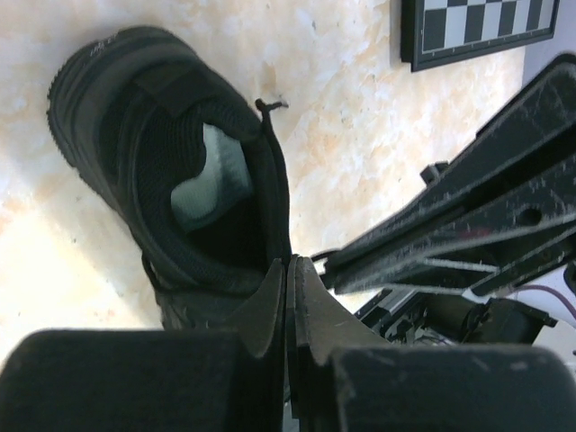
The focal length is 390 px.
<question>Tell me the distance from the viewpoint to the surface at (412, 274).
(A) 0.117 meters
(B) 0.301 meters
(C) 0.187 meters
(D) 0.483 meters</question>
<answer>(C)</answer>
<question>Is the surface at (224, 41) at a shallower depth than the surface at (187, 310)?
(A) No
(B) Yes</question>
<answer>(A)</answer>
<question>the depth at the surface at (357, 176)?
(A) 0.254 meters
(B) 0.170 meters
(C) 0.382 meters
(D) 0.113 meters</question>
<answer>(C)</answer>
